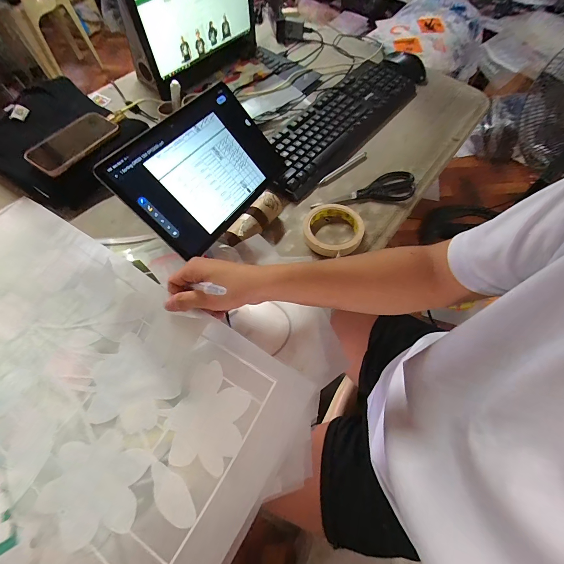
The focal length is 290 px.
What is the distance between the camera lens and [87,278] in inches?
16.35

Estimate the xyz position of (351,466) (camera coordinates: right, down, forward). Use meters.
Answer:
(0.128, 0.339, 0.537)

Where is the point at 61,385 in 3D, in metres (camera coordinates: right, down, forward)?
(-0.272, 0.128, 0.360)

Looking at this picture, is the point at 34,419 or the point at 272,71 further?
the point at 272,71

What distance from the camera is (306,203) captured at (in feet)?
1.72

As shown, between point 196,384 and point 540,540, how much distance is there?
12.20 inches

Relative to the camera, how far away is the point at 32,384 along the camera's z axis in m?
0.36

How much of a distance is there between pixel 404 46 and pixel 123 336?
3.702 ft

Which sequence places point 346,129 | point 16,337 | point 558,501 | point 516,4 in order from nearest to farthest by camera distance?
point 558,501
point 16,337
point 346,129
point 516,4

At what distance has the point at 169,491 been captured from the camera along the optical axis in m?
0.31

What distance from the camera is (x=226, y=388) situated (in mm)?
331

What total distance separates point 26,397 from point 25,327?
98 mm

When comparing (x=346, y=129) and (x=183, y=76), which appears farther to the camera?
(x=183, y=76)

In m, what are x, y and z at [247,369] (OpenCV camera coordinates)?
(-0.038, 0.098, 0.324)

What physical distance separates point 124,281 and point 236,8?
0.70 m

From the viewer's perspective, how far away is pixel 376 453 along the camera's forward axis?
1.524 ft

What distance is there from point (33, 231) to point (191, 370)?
0.36 meters

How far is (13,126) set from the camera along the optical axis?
0.54 m

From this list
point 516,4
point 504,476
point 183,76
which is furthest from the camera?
point 516,4

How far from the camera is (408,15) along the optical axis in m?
0.95

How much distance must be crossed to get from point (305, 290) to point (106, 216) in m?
0.40

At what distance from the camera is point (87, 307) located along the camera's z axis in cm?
39.9

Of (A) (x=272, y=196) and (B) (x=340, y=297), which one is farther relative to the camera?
(A) (x=272, y=196)
